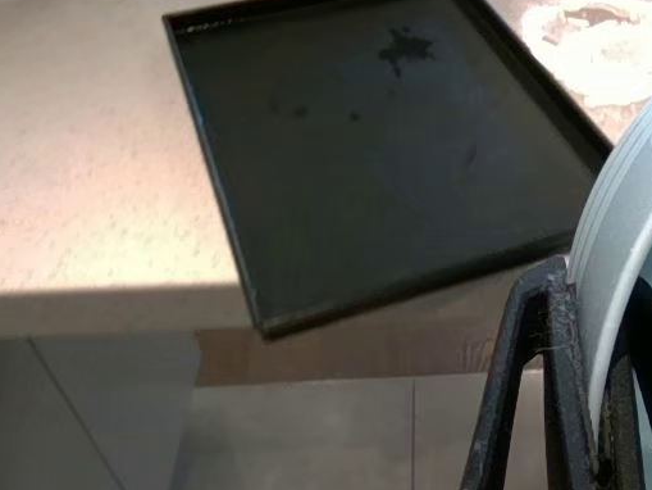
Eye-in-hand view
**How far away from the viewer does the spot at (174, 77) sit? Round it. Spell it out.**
Twenty-seven inches

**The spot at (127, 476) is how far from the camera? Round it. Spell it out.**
Forty-five inches

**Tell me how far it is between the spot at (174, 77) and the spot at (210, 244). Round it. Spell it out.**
Eight inches

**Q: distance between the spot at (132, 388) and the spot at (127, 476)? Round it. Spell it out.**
Five inches

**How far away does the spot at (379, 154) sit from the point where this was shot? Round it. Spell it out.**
Twenty-two inches

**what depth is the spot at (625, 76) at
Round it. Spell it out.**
Twenty-four inches

